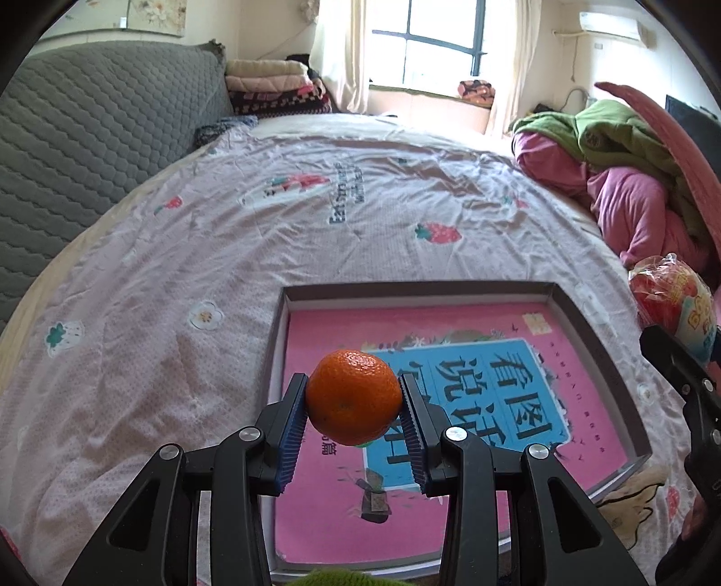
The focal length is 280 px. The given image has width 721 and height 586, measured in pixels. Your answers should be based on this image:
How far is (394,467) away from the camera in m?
0.161

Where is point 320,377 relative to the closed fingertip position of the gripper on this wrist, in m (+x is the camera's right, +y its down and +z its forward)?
(-0.014, -0.009, -0.027)

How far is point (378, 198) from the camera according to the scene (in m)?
0.439

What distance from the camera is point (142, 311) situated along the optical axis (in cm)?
23.2

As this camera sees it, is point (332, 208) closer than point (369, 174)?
Yes

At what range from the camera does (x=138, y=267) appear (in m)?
0.287

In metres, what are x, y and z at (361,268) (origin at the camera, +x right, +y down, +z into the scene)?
(0.006, -0.047, 0.316)

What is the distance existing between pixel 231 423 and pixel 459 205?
1.572 feet

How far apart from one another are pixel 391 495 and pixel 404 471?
0.062 ft

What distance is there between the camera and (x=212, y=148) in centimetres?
61.3

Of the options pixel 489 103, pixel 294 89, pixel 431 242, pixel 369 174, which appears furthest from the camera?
pixel 489 103

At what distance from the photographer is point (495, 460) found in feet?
0.221

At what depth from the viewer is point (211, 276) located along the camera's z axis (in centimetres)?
27.6

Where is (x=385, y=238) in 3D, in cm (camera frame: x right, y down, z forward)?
(3.9, -9.3, 35.9)

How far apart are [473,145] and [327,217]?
2.650ft

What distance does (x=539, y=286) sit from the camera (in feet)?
0.877

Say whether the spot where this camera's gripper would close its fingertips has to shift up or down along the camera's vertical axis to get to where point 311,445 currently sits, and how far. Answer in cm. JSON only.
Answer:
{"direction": "down", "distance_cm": 5.7}

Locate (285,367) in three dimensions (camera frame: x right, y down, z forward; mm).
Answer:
(-57, 47, 215)

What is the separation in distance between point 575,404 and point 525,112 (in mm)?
3165

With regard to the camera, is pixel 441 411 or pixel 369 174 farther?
pixel 369 174

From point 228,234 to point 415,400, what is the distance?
33.5cm

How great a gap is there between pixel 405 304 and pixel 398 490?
0.550 feet

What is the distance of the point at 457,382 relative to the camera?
8.20 inches

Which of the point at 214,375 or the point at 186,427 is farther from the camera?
the point at 214,375

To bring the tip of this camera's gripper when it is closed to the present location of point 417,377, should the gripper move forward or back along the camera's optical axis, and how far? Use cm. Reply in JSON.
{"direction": "forward", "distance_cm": 8.2}

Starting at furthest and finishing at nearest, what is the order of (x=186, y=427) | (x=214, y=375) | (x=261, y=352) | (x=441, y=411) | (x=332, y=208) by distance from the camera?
(x=332, y=208), (x=261, y=352), (x=214, y=375), (x=186, y=427), (x=441, y=411)

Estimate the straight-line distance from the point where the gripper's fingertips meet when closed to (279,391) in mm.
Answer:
94
